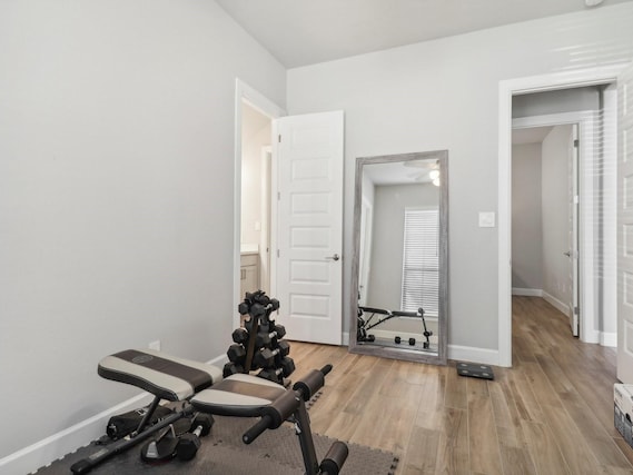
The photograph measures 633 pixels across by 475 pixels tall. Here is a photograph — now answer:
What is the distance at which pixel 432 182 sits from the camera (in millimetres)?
3110

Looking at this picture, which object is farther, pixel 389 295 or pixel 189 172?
pixel 389 295

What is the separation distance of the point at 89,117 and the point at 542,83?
11.1 feet

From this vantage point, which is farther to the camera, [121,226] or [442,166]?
[442,166]

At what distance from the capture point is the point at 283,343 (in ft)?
8.00

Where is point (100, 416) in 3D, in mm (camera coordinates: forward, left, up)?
(1857, 1194, -995)

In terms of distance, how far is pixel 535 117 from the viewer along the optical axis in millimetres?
3571

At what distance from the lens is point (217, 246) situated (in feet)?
8.95

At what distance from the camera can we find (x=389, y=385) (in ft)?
8.08

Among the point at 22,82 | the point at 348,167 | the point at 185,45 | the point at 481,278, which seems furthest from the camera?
the point at 348,167

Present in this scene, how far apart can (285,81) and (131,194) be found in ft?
7.89

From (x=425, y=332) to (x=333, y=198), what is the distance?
5.25ft

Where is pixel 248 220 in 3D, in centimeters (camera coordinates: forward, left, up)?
(483, 99, 25)

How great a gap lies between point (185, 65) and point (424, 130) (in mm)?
2144

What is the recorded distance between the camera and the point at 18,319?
60.6 inches

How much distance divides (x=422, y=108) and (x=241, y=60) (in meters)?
1.75

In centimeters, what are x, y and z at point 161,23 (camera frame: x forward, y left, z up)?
(221, 103, 142)

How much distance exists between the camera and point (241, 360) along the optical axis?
2348mm

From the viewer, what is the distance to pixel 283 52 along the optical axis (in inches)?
134

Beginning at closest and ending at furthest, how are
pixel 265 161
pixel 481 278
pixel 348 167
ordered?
1. pixel 481 278
2. pixel 348 167
3. pixel 265 161

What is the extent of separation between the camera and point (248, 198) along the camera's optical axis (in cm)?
485

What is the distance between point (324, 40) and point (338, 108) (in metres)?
0.65

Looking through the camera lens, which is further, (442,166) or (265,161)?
(265,161)
